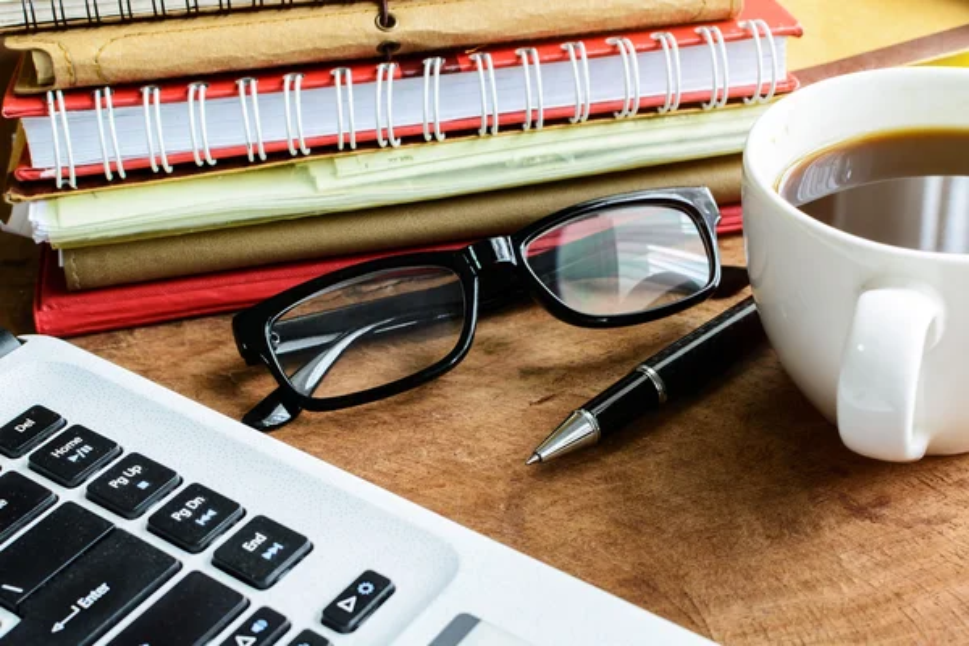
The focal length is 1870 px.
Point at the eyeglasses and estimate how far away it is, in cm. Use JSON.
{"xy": [461, 285], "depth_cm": 51.7}
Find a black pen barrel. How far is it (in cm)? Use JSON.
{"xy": [708, 349], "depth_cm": 48.8}
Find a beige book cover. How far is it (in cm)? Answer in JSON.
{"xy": [378, 228], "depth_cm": 53.0}
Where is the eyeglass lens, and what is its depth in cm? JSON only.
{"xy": [370, 330], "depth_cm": 51.5}
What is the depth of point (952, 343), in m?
0.421
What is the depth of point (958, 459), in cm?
45.7
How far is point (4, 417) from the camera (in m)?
0.434
